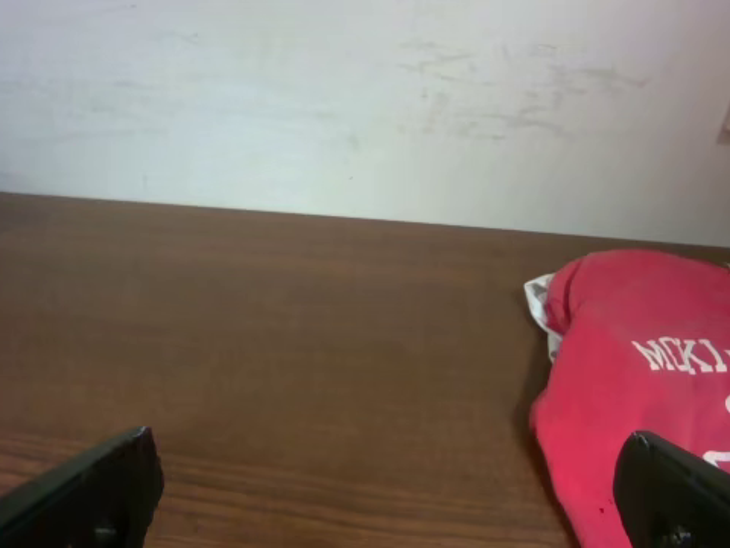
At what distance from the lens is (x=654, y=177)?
568 mm

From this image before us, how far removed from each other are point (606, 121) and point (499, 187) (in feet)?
0.45

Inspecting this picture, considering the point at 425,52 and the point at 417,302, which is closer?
the point at 417,302

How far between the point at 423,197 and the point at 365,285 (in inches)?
6.95

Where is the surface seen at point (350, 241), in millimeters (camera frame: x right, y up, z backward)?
(-16, 38, -576)

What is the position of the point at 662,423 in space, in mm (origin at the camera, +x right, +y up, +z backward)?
(195, -98, -313)

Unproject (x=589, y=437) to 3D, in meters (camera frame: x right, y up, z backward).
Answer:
(0.141, -0.102, -0.302)

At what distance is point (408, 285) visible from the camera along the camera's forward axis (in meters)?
0.49

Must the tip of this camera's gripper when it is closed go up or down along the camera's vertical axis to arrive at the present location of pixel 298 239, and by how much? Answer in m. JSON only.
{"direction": "up", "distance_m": 0.074}

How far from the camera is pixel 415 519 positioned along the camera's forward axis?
0.27m

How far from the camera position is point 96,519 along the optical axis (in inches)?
3.08

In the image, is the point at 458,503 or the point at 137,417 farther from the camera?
the point at 137,417

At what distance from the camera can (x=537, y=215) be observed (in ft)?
1.99

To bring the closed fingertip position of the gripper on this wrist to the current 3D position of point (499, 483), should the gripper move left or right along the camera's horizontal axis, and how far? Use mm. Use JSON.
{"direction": "right", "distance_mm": 77}

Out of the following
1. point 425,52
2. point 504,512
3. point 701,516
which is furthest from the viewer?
point 425,52

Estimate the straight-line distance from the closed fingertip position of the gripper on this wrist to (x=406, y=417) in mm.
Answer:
252

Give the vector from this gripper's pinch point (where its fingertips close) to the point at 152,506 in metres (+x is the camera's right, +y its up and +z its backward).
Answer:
(-0.045, -0.010, 0.000)

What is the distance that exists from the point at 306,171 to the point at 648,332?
414 millimetres

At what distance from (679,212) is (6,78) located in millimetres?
823

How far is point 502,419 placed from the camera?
33.8 cm

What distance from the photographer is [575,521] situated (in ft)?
0.86

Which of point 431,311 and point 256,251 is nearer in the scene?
point 431,311

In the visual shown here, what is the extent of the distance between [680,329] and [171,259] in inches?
19.42

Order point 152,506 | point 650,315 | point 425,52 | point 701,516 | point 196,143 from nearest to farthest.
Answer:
point 701,516
point 152,506
point 650,315
point 425,52
point 196,143

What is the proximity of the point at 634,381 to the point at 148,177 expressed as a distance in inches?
23.17

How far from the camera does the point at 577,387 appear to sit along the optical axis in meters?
0.33

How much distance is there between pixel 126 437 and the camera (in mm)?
87
